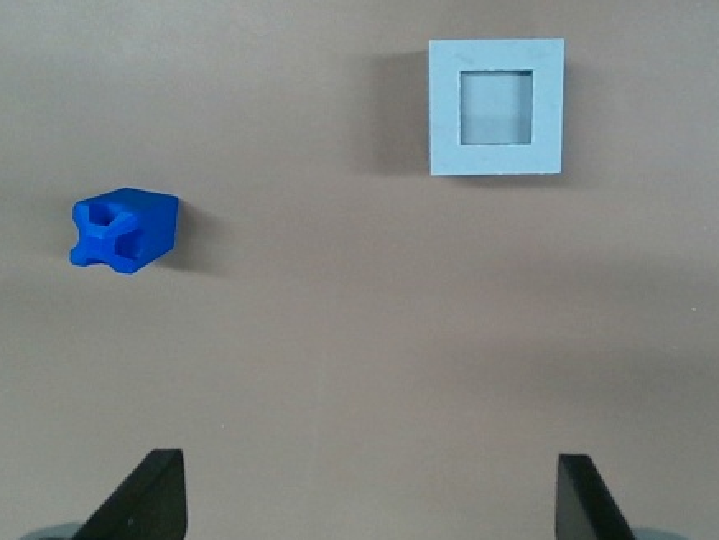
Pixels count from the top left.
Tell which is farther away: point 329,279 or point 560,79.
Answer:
point 329,279
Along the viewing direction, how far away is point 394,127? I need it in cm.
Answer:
50.1
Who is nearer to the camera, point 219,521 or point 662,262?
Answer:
point 662,262
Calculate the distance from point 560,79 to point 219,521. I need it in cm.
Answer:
47.8
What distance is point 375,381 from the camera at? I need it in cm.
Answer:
55.6
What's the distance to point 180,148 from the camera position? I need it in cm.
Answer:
51.7
